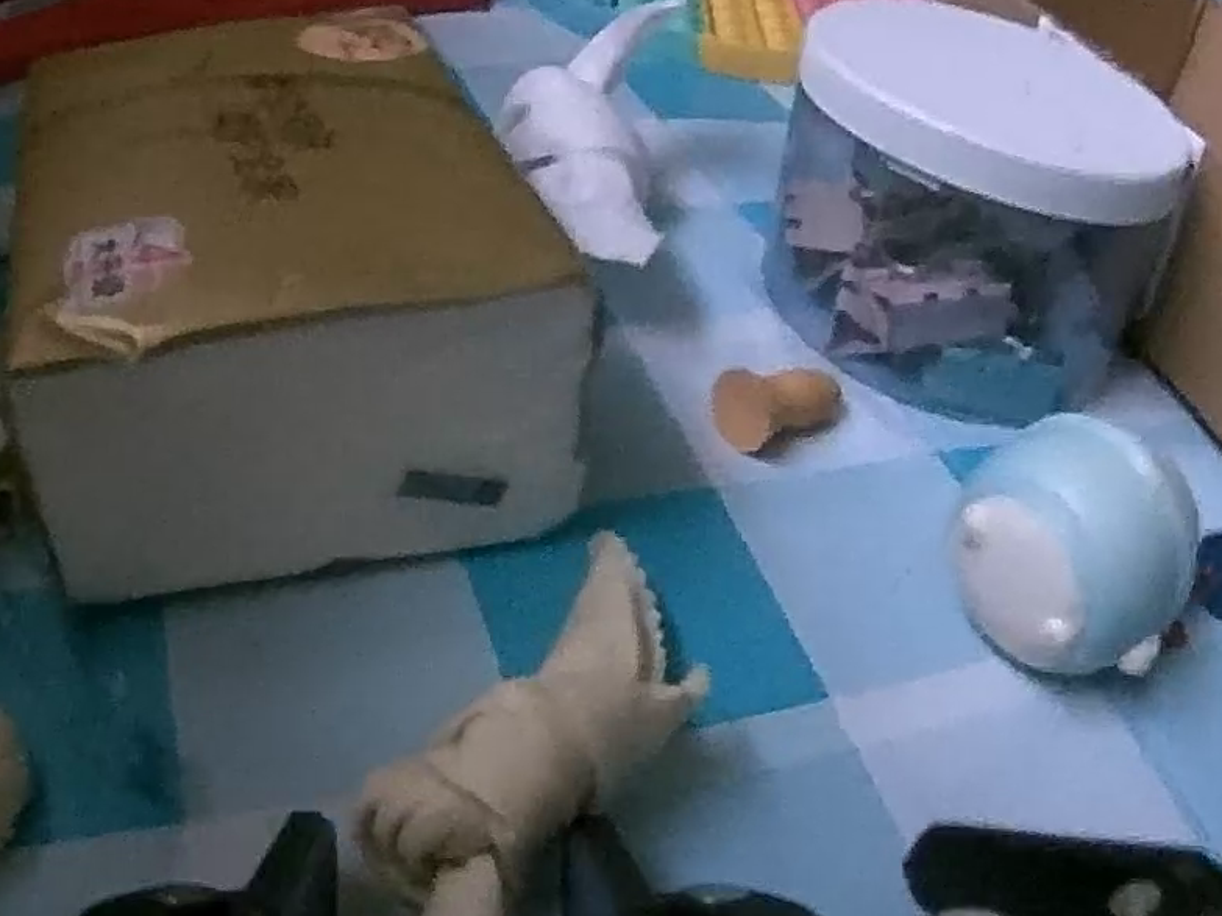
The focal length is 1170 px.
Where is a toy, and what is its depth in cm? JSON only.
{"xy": [1072, 554], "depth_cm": 17.3}
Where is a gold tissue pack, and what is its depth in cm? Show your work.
Position in the image: (278, 284)
Edge pixels: (4, 325), (585, 268)
Size in the image = sqrt((585 - 4)^2 + (325 - 268)^2) = 584 px
Physical size ≈ 9.0 cm
Depth = focal length * physical size / size in the image = 1170 * 9.0 / 584 = 18.0 cm
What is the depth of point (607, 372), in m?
0.254
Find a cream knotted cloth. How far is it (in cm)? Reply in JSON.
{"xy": [498, 813], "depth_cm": 13.8}
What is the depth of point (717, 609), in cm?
20.7
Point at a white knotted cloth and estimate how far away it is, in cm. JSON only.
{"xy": [592, 141], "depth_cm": 27.8}
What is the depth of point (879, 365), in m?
0.250
